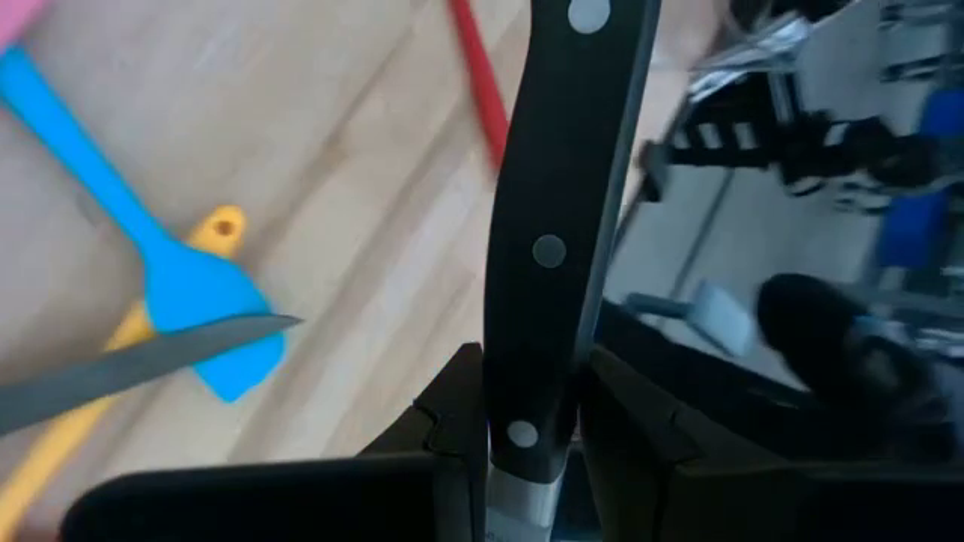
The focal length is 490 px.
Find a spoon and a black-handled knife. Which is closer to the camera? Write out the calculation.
Spoon: at (199, 288), depth ≈ 19.1 cm
Black-handled knife: at (594, 35), depth ≈ 6.8 cm
Compare the depths: 6.8 < 19.1
Closer to the camera: black-handled knife
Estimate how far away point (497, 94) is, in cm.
28.5
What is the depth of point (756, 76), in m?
0.522
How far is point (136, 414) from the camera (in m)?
0.199
